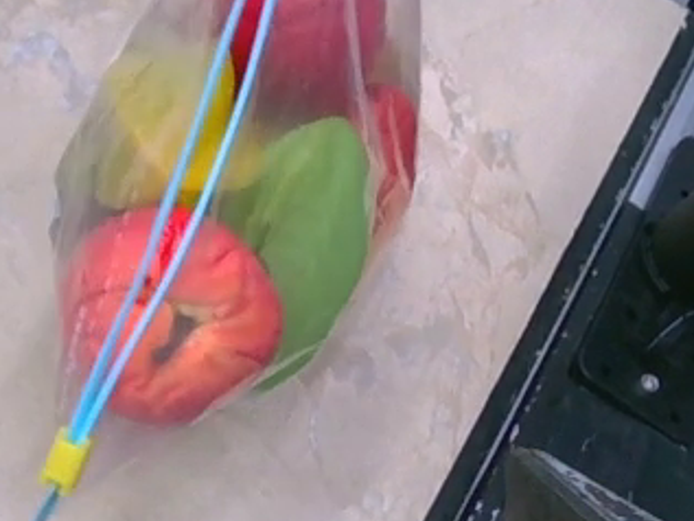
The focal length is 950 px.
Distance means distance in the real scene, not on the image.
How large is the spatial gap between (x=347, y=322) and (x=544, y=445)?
0.356 feet

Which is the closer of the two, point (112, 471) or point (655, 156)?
point (112, 471)

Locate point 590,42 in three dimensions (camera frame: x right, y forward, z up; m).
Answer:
(0.153, 0.622, 0.138)

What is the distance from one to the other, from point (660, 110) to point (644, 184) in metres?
0.07

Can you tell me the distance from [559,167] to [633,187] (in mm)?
45

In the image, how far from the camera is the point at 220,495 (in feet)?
1.26

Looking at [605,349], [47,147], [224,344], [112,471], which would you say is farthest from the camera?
[605,349]

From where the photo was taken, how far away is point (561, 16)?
0.63 m

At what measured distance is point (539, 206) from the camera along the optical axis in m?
0.53

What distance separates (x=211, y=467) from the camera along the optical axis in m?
0.39

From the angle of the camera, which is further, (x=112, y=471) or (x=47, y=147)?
(x=47, y=147)

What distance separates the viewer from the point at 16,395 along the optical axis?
1.233 ft

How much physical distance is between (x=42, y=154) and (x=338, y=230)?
0.656 ft

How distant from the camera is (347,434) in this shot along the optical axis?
1.377 feet

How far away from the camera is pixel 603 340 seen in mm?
483

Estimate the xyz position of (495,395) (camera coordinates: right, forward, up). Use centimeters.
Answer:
(7.0, 45.8, -6.5)

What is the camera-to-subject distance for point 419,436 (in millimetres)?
432

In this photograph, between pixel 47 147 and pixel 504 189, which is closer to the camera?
pixel 47 147

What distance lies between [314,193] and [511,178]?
0.26 m

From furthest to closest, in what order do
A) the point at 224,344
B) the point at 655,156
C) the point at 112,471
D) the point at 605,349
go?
the point at 655,156 > the point at 605,349 > the point at 112,471 > the point at 224,344

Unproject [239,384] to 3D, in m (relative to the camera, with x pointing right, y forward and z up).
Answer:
(-0.032, 0.276, -0.037)

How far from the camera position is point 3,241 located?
40.9 cm
